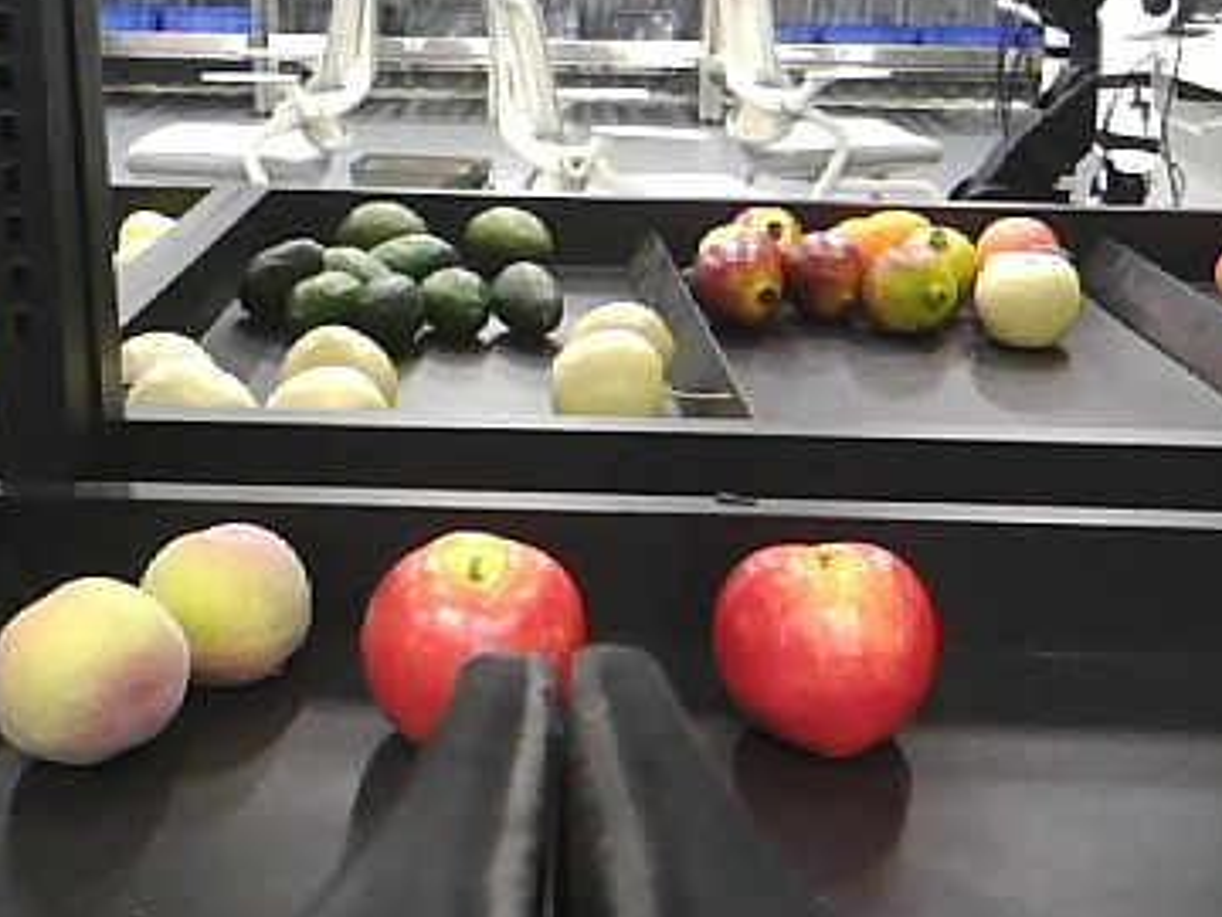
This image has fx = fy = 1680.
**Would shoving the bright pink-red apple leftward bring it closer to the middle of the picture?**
Yes.

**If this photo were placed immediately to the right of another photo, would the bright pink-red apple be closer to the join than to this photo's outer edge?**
No.

